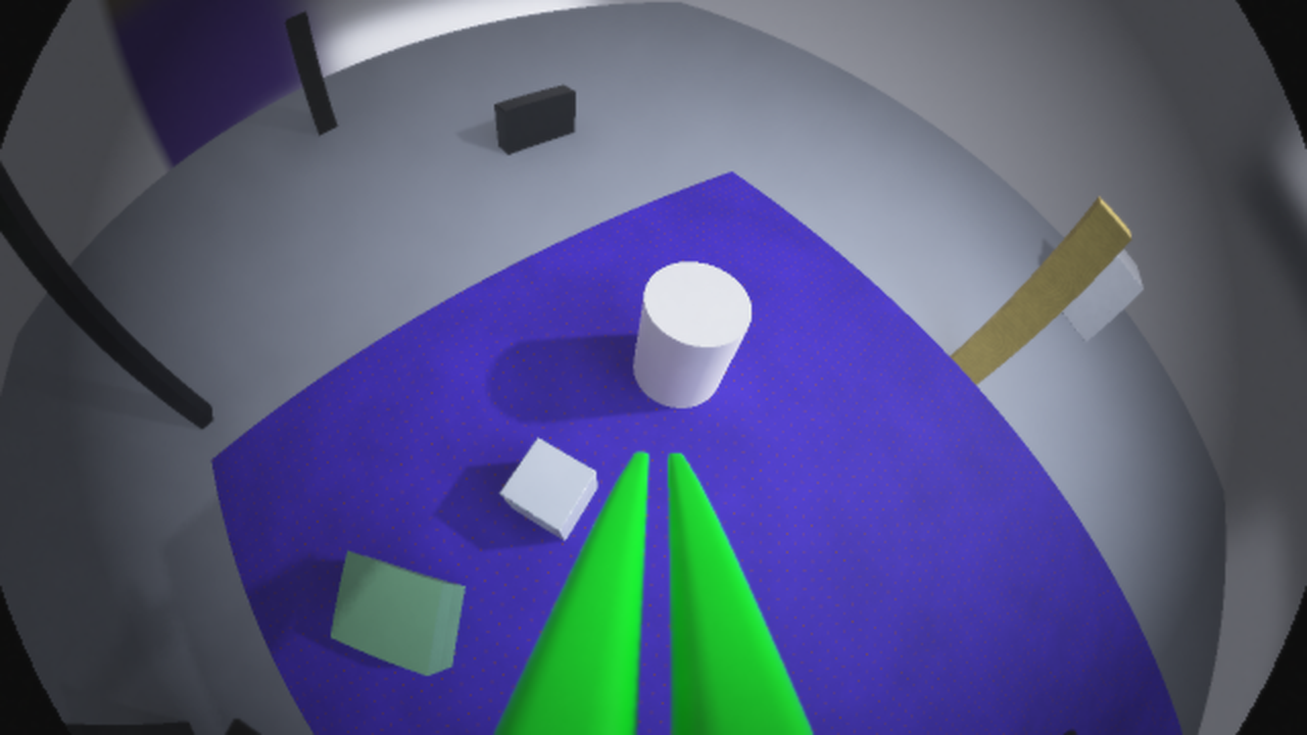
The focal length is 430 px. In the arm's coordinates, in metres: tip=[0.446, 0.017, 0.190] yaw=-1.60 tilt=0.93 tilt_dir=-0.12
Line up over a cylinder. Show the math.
Cylinder: pixel (689, 333)
Spot straight below the gripper: (627, 534)
Error right in the picture ≈ 0.023 m
Error up in the picture ≈ 0.091 m
Picture right, in the arm's axes = (cos(yaw), sin(yaw)) = (cos(-1.60), sin(-1.60)) = (-0.029, -1.000)
Picture up, in the arm's axes = (-sin(yaw), cos(yaw)) = (1.000, -0.029)
Move = error right * picture right + error up * picture up = 0.023 * (-0.029, -1.000) + 0.091 * (1.000, -0.029) = (0.090, -0.026) m
Target = tip + move = (0.446, 0.017) + (0.090, -0.026) = (0.536, -0.009) m
Length of the move = sqrt(0.090^2 + (-0.026)^2) = 0.094 m
Already lined up (within 0.02 m)? 0.094 >= 0.02, so no
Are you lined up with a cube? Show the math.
Cube: pixel (550, 488)
Spot straight below the gripper: (627, 534)
Error right in the picture ≈ -0.041 m
Error up in the picture ≈ 0.015 m
Picture right, in the arm's axes = (cos(yaw), sin(yaw)) = (cos(-1.60), sin(-1.60)) = (-0.029, -1.000)
Picture up, in the arm's axes = (-sin(yaw), cos(yaw)) = (1.000, -0.029)
Move = error right * picture right + error up * picture up = -0.041 * (-0.029, -1.000) + 0.015 * (1.000, -0.029) = (0.016, 0.041) m
Target = tip + move = (0.446, 0.017) + (0.016, 0.041) = (0.462, 0.058) m
Length of the move = sqrt(0.016^2 + 0.041^2) = 0.044 m
Lined up (within 0.02 m)? 0.044 >= 0.02, so no
